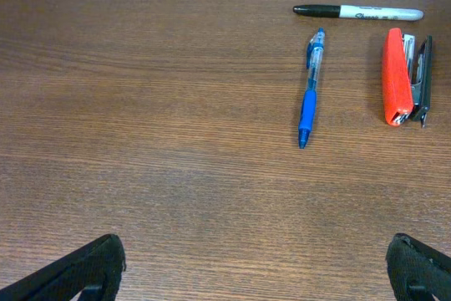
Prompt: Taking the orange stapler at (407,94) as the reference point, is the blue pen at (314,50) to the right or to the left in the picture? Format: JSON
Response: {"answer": "left"}

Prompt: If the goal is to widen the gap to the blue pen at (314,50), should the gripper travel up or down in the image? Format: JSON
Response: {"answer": "down"}

